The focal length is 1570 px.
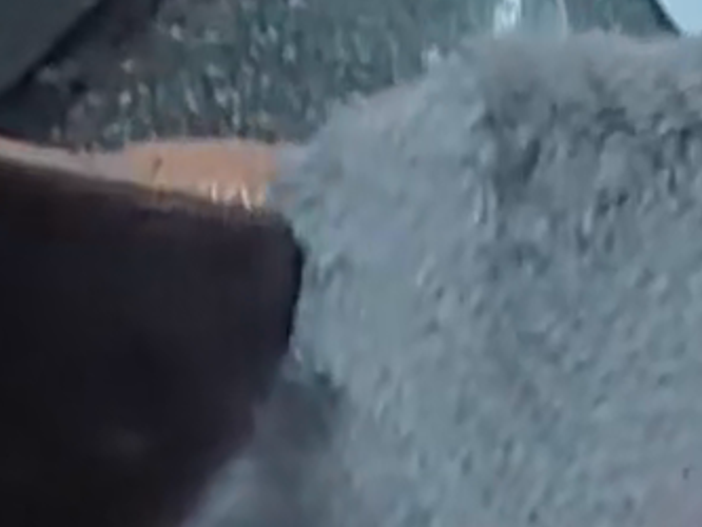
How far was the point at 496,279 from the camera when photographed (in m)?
0.277

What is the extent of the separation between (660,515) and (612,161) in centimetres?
6.2

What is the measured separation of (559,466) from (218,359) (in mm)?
65

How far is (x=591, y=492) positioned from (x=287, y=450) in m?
0.057

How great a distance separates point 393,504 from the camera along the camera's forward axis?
0.288 metres

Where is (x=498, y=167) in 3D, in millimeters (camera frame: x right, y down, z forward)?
(26, -17, 274)

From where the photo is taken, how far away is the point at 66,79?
0.355 m

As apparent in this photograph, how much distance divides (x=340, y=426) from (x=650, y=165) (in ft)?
0.253

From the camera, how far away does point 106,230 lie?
0.277m

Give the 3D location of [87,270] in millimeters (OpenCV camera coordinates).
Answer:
(-46, 1, 278)

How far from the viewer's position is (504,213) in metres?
0.275

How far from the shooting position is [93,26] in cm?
36.1

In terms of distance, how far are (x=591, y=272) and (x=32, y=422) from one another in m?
0.101

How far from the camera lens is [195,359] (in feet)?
0.939

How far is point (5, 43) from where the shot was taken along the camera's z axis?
13.98 inches

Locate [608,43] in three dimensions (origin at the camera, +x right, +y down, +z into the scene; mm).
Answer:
(44, -37, 264)

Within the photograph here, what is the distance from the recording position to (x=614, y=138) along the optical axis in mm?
261

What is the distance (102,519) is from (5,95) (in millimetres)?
111
